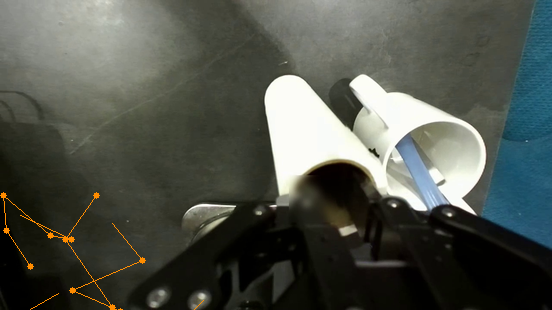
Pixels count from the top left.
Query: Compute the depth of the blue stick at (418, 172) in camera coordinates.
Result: 29 cm
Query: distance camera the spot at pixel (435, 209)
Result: 12 cm
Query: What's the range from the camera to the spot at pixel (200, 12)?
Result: 32 cm
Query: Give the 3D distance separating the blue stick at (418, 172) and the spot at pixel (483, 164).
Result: 5 cm
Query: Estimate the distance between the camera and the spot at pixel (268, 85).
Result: 35 cm
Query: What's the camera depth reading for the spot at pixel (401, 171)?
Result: 32 cm
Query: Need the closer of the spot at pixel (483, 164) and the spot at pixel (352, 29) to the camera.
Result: The spot at pixel (483, 164)
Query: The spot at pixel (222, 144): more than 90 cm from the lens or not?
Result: Nope
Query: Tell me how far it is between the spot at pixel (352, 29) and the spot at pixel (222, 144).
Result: 19 cm
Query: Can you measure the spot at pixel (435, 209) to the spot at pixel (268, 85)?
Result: 25 cm
